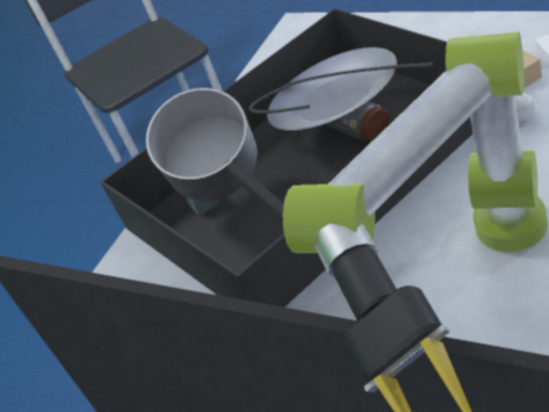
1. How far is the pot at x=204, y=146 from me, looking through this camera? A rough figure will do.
1.5 meters.
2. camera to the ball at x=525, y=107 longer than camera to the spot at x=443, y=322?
Yes.
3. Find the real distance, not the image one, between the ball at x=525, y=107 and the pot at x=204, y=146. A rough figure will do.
0.6 meters.
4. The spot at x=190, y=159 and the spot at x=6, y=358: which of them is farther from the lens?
The spot at x=6, y=358.
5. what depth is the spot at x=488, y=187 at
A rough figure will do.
1.2 meters.
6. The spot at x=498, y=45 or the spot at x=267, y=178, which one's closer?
The spot at x=498, y=45.
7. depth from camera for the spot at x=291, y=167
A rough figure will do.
1.6 meters.
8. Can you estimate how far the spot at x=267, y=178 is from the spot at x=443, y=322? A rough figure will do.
0.5 meters.
